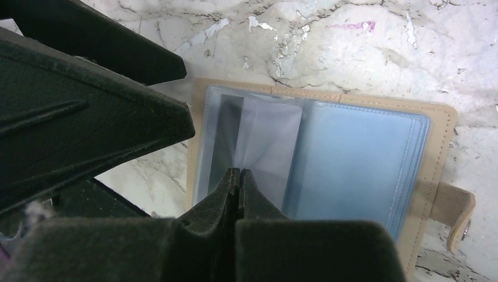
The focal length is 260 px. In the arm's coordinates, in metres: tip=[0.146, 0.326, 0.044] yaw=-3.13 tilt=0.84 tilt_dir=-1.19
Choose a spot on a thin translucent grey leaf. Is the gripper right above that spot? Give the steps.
Thin translucent grey leaf: at (271, 141)
Going straight down, the gripper lands at: (260, 165)
Error right in the image ≈ 0.014 m
Error up in the image ≈ 0.018 m
Image right, in the arm's axes = (cos(yaw), sin(yaw)) = (cos(-3.13), sin(-3.13)) = (-1.000, -0.012)
Image up, in the arm's axes = (-sin(yaw), cos(yaw)) = (0.012, -1.000)
Move = error right × image right + error up × image up = 0.014 × (-1.000, -0.012) + 0.018 × (0.012, -1.000) = (-0.014, -0.018) m
New position = tip + move = (0.146, 0.326) + (-0.014, -0.018) = (0.132, 0.308) m
Length of the move = √((-0.014)² + (-0.018)²) = 0.023 m
Lined up (within 0.02 m)? 0.023 ≥ 0.02, so no
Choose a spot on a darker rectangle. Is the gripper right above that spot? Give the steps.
Darker rectangle: at (226, 138)
Going straight down, the gripper lands at: (260, 165)
Error right in the image ≈ -0.015 m
Error up in the image ≈ 0.020 m
Image right, in the arm's axes = (cos(yaw), sin(yaw)) = (cos(-3.13), sin(-3.13)) = (-1.000, -0.012)
Image up, in the arm's axes = (-sin(yaw), cos(yaw)) = (0.012, -1.000)
Move = error right × image right + error up × image up = -0.015 × (-1.000, -0.012) + 0.020 × (0.012, -1.000) = (0.015, -0.020) m
New position = tip + move = (0.146, 0.326) + (0.015, -0.020) = (0.161, 0.306) m
Length of the move = √(0.015² + (-0.020)²) = 0.025 m
Lined up (within 0.02 m)? 0.025 ≥ 0.02, so no
